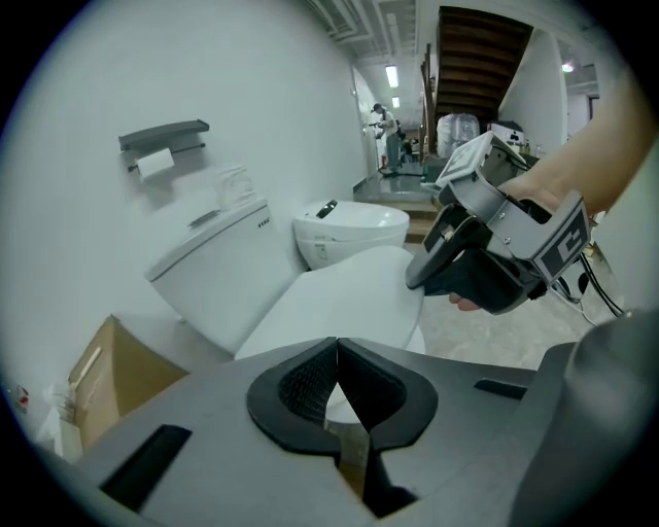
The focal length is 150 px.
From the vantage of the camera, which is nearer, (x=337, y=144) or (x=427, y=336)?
(x=427, y=336)

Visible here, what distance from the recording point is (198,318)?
0.875 feet

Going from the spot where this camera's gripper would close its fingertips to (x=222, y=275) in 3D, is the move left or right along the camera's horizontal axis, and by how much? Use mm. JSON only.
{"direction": "left", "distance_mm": 266}

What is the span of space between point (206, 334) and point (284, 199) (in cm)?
77.8

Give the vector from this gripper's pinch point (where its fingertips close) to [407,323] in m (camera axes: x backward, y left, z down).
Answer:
(-0.044, -0.072, 0.013)

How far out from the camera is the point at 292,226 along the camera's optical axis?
945 mm

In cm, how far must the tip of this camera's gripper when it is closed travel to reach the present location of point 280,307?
37.0

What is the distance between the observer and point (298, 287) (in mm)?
488

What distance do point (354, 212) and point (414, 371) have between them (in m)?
0.879

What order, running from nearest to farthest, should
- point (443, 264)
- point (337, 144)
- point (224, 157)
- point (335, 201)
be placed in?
point (443, 264), point (224, 157), point (335, 201), point (337, 144)

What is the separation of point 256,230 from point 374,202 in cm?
176.5

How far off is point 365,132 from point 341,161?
4.847 ft

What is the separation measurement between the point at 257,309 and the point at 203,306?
155mm

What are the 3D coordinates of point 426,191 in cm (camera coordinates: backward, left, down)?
(-167.6, -115.2, -88.1)

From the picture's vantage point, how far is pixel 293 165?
0.874 meters

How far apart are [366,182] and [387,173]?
2.814ft

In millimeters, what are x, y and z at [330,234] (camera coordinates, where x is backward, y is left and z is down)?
(-773, 20, -143)

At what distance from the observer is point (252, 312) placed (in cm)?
39.5

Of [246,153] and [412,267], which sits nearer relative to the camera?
[412,267]

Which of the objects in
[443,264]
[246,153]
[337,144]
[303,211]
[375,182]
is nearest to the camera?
[443,264]

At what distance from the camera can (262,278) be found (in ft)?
1.392

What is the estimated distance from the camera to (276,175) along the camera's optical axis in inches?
29.95

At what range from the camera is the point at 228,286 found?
331 millimetres

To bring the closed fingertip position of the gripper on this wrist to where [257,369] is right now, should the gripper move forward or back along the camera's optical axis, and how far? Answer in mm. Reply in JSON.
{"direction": "back", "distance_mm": 47}

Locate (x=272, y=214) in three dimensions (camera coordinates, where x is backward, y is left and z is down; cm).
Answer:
(-78.2, 32.9, -25.7)

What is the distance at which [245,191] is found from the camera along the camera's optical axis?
350 millimetres

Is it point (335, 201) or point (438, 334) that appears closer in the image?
point (438, 334)
